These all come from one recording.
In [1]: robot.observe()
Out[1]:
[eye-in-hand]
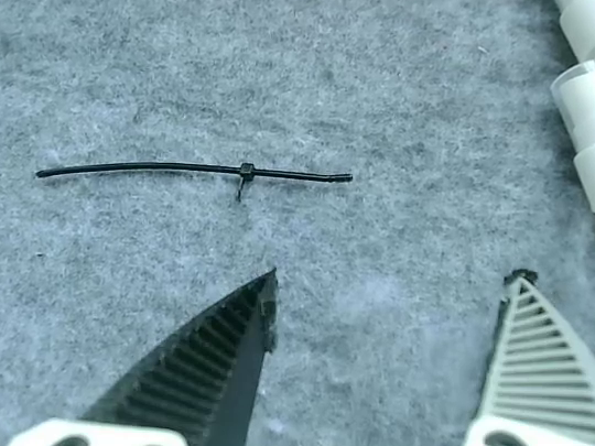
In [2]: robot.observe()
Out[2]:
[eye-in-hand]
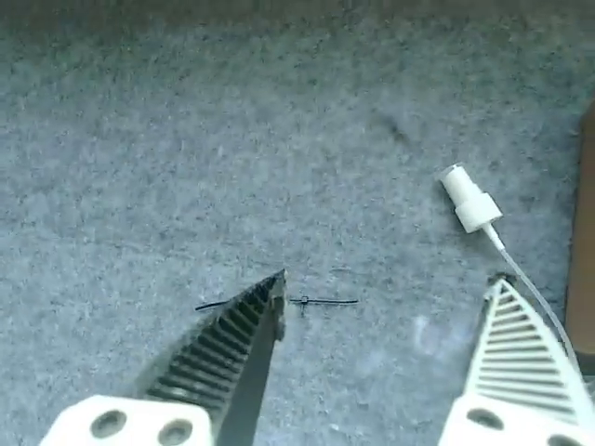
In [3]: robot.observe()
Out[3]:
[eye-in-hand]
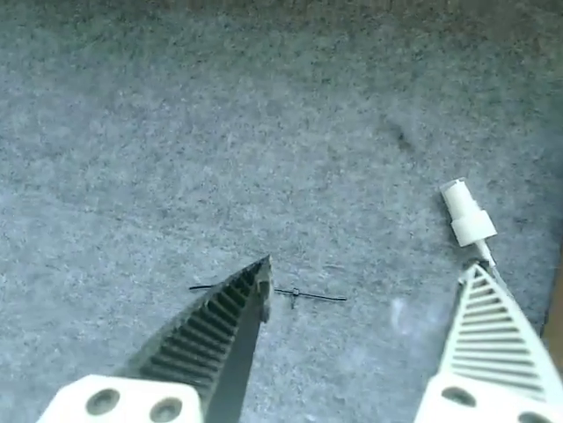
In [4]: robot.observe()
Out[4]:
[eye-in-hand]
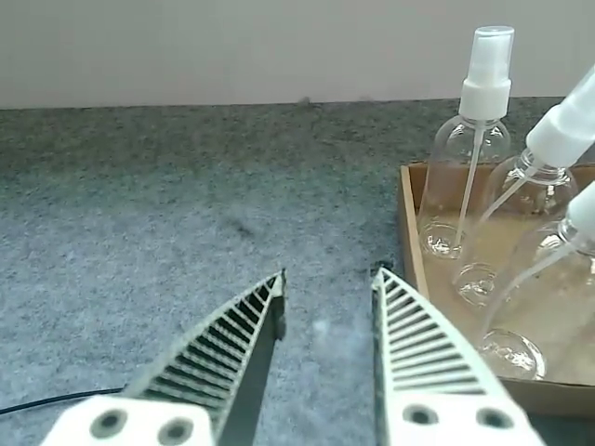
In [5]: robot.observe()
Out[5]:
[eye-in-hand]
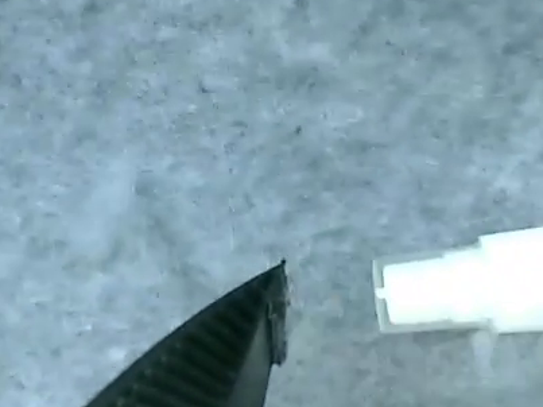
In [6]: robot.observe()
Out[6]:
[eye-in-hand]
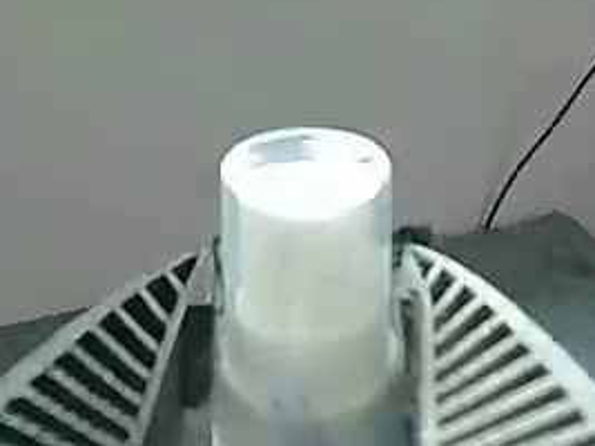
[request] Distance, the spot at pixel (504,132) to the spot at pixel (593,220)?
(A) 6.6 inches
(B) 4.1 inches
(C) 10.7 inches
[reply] A
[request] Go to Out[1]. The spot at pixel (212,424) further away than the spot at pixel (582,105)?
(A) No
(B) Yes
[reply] A
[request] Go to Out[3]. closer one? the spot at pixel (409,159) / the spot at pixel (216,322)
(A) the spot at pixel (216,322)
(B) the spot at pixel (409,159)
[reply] A
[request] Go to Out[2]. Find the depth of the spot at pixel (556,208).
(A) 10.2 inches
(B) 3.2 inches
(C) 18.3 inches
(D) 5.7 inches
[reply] A
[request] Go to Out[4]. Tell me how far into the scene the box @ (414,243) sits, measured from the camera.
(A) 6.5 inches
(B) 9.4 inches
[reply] B
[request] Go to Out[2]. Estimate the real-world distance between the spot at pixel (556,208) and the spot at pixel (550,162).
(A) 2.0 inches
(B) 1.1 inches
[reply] B
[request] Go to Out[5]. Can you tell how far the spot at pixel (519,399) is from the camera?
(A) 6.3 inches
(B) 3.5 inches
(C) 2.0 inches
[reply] A
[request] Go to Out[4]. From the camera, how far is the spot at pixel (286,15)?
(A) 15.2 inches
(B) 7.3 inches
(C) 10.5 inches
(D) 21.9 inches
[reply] A
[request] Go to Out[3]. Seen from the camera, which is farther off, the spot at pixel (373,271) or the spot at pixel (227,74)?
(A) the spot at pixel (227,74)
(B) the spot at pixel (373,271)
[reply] A
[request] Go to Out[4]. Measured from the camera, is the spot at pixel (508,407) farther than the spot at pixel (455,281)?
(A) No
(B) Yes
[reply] A
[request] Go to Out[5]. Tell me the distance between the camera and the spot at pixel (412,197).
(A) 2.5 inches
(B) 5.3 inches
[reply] B
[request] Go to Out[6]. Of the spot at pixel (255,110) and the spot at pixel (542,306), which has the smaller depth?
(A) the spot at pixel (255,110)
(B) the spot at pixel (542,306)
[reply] A
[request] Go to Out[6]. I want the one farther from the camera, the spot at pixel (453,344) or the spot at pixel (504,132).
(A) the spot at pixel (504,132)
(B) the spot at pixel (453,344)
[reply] A
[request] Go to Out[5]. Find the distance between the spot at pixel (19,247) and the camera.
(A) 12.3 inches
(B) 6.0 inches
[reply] B
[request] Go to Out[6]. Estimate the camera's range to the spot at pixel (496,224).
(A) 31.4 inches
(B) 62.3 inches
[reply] A
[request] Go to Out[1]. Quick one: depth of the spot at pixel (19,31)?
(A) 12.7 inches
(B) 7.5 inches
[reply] B
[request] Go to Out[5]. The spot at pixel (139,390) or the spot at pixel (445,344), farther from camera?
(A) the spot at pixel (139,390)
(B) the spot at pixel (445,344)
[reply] B
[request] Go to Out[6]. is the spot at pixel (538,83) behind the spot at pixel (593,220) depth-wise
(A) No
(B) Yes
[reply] A
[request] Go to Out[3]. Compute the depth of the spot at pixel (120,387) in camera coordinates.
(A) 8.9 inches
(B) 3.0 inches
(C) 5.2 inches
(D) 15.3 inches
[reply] B
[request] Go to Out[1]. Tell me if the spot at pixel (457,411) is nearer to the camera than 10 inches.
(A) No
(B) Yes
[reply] B
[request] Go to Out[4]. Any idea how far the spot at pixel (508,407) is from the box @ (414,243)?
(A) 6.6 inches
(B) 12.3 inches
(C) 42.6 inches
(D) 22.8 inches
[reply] A
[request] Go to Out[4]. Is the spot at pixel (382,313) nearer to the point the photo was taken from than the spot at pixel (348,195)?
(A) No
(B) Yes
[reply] B
